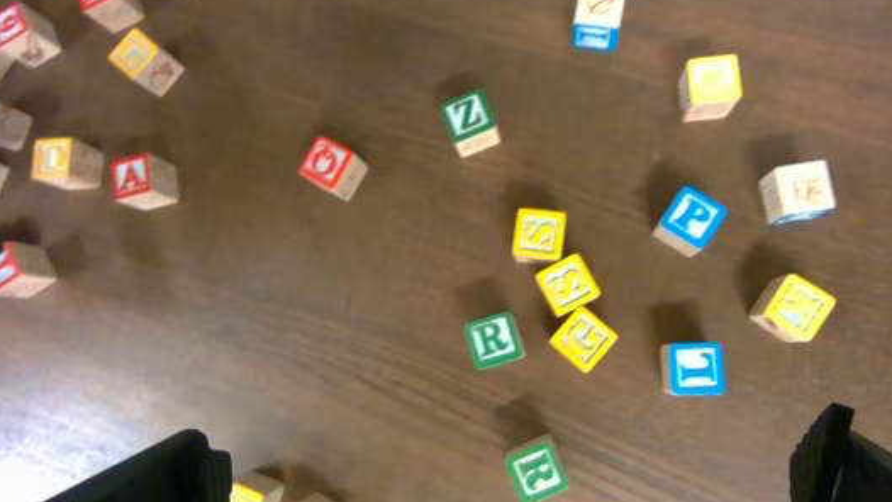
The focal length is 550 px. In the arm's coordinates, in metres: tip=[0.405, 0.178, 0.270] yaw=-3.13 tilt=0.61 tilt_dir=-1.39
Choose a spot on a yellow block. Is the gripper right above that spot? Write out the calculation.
Yellow block: pixel (582, 340)
Spot straight below the gripper: (534, 386)
Error right in the image ≈ 0.031 m
Error up in the image ≈ 0.030 m
Image right, in the arm's axes = (cos(yaw), sin(yaw)) = (cos(-3.13), sin(-3.13)) = (-1.000, -0.012)
Image up, in the arm's axes = (-sin(yaw), cos(yaw)) = (0.012, -1.000)
Move = error right * image right + error up * image up = 0.031 * (-1.000, -0.012) + 0.030 * (0.012, -1.000) = (-0.031, -0.030) m
New position = tip + move = (0.405, 0.178) + (-0.031, -0.030) = (0.374, 0.148) m
Distance to move = sqrt((-0.031)^2 + (-0.030)^2) = 0.043 m
Lined up (within 0.02 m)? 0.043 >= 0.02, so no
